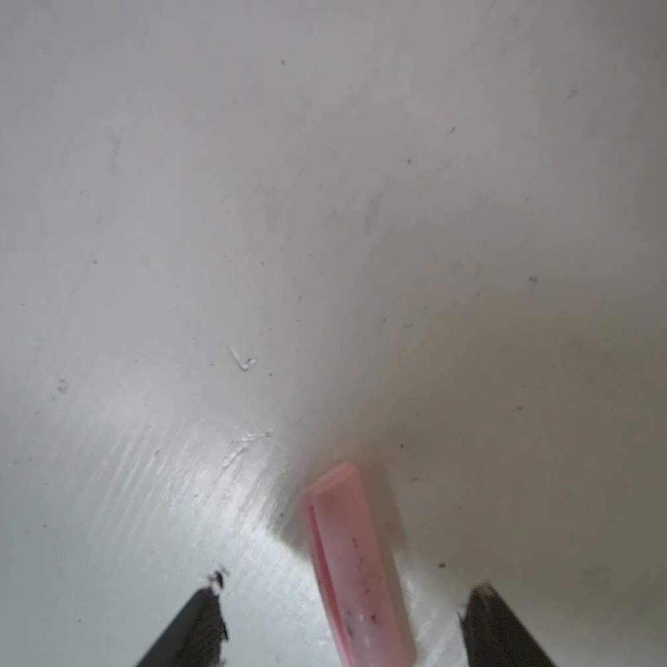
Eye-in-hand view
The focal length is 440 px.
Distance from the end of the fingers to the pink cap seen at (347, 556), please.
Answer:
0.014 m
